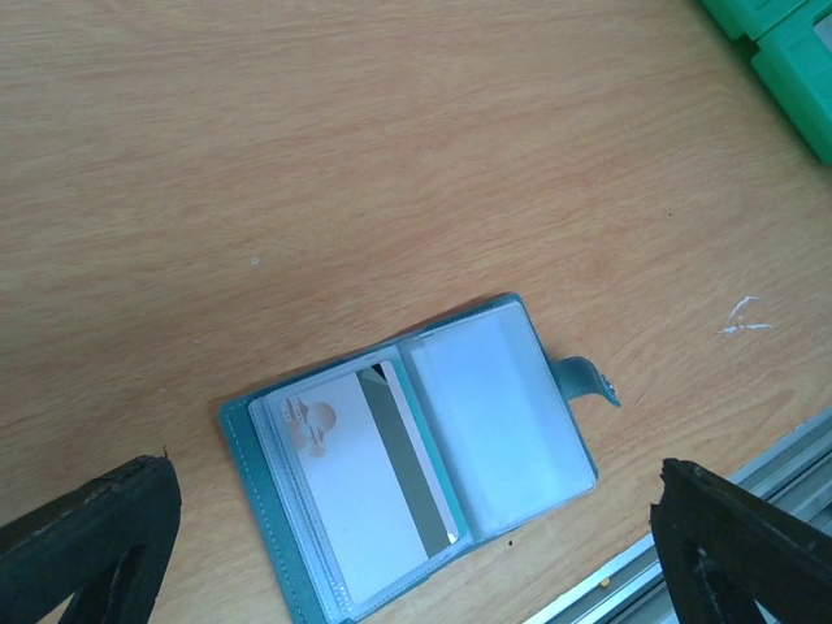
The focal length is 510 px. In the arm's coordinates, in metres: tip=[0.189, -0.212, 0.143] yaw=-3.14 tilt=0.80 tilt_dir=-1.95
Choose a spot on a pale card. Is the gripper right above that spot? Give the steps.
Pale card: pixel (371, 481)
Going straight down, the gripper lands at: (308, 467)
Offset right in the picture ~ 0.026 m
Offset up in the picture ~ -0.005 m
Picture right, in the arm's axes = (cos(yaw), sin(yaw)) = (cos(-3.14), sin(-3.14)) = (-1.000, -0.002)
Picture up, in the arm's axes = (-sin(yaw), cos(yaw)) = (0.002, -1.000)
Move = offset right * picture right + offset up * picture up = 0.026 * (-1.000, -0.002) + (-0.005) * (0.002, -1.000) = (-0.026, 0.005) m
Goal = tip + move = (0.189, -0.212) + (-0.026, 0.005) = (0.163, -0.207) m
Length of the move = sqrt((-0.026)**2 + 0.005**2) = 0.026 m
Lined up (within 0.02 m)? 0.026 >= 0.02, so no
